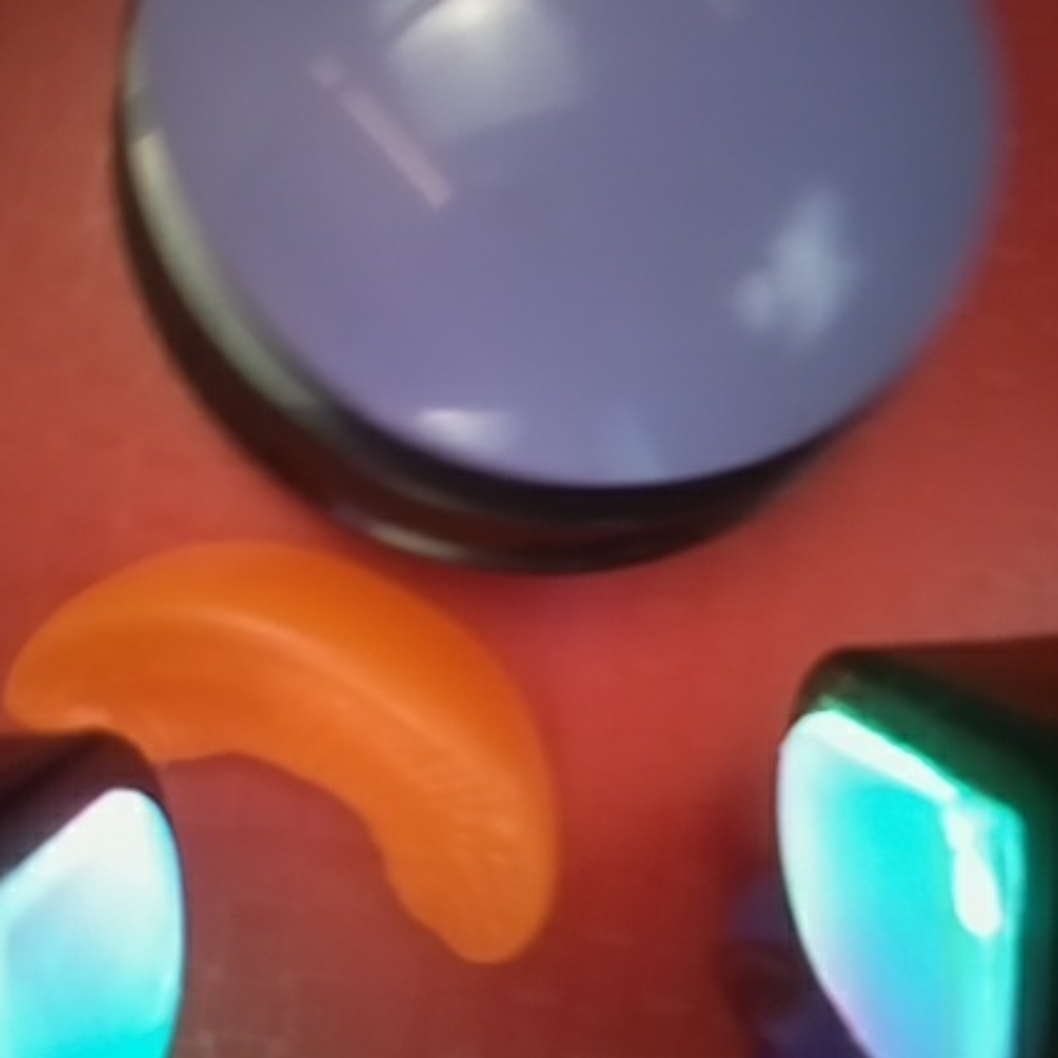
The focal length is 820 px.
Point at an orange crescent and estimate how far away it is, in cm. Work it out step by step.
Pixel: (320, 722)
Opposite edges: (88, 590), (559, 837)
Size in the image = sqrt((559 - 88)^2 + (837 - 590)^2) = 532 px
Physical size ≈ 5.4 cm
Distance from the camera = focal length * physical size / size in the image = 820 * 5.4 / 532 = 8.3 cm
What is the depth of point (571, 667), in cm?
9.2
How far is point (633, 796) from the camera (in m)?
0.09
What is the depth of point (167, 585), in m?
0.08
